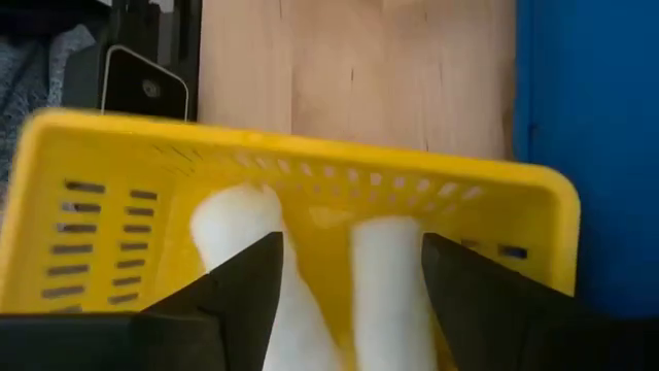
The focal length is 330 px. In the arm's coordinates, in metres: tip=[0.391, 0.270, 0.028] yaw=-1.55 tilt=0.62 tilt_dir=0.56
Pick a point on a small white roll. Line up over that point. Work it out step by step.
Small white roll: at (394, 343)
Where the gripper would land: (372, 244)
Error right in the image ≈ 0.007 m
Error up in the image ≈ -0.036 m
Image right, in the arm's axes = (cos(yaw), sin(yaw)) = (cos(-1.55), sin(-1.55)) = (0.021, -1.000)
Image up, in the arm's axes = (-sin(yaw), cos(yaw)) = (1.000, 0.021)
Move = error right · image right + error up · image up = 0.007 · (0.021, -1.000) + (-0.036) · (1.000, 0.021) = (-0.036, -0.008) m
Target = tip + move = (0.391, 0.270) + (-0.036, -0.008) = (0.355, 0.262) m
Distance to move = √((-0.036)² + (-0.008)²) = 0.037 m
Lined up already (within 0.02 m)? 0.037 ≥ 0.02, so no
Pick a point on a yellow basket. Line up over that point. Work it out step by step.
Yellow basket: at (115, 173)
Where the gripper would land: (372, 244)
Error right in the image ≈ -0.086 m
Error up in the image ≈ 0.026 m
Image right, in the arm's axes = (cos(yaw), sin(yaw)) = (cos(-1.55), sin(-1.55)) = (0.021, -1.000)
Image up, in the arm's axes = (-sin(yaw), cos(yaw)) = (1.000, 0.021)
Move = error right · image right + error up · image up = -0.086 · (0.021, -1.000) + 0.026 · (1.000, 0.021) = (0.024, 0.087) m
Target = tip + move = (0.391, 0.270) + (0.024, 0.087) = (0.415, 0.357) m
Distance to move = √(0.024² + 0.087²) = 0.090 m
Lined up already (within 0.02 m)? 0.090 ≥ 0.02, so no
